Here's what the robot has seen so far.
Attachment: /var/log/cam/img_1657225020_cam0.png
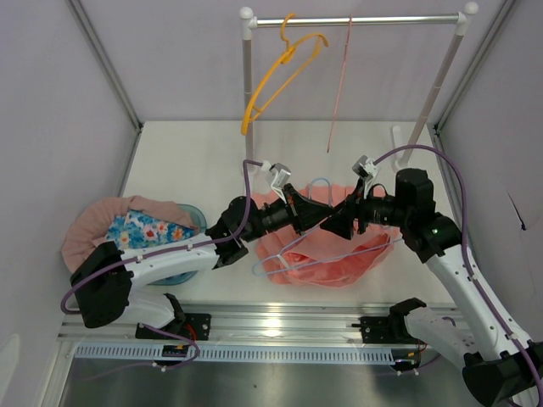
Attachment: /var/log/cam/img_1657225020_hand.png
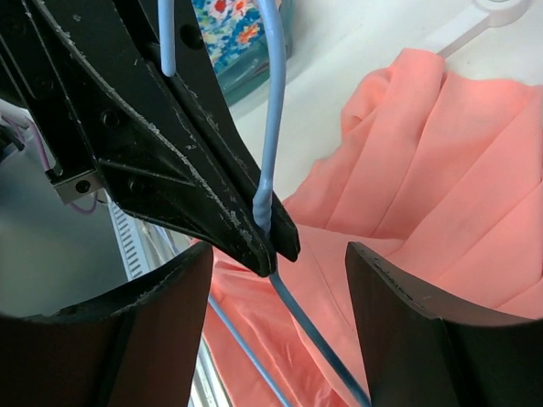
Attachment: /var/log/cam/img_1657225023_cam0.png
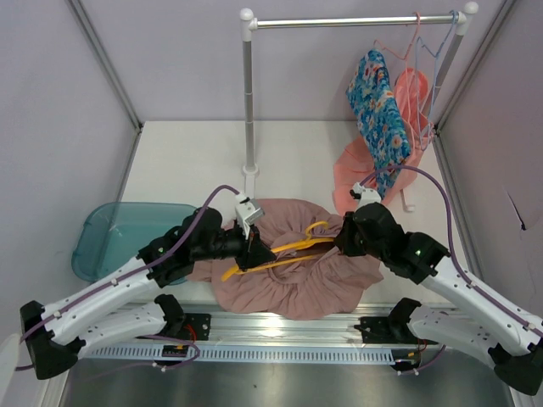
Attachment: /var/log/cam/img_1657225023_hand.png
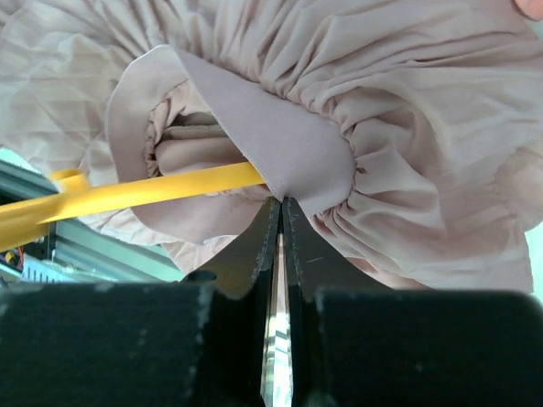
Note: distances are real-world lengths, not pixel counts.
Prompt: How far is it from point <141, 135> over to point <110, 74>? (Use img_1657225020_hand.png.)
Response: 0.026 m

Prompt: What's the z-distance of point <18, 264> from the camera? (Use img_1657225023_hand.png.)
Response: 0.472 m

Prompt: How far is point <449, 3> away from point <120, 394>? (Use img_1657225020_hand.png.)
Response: 0.558 m

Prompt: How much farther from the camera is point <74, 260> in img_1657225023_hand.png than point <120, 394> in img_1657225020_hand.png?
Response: 0.367 m

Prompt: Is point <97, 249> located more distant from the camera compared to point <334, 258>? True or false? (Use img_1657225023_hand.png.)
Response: True

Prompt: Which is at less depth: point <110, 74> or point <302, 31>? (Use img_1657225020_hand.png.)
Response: Point <110, 74>

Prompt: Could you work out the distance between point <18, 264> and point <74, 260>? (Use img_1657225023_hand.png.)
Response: 0.103 m

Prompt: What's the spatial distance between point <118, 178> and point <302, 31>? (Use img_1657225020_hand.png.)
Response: 0.491 m

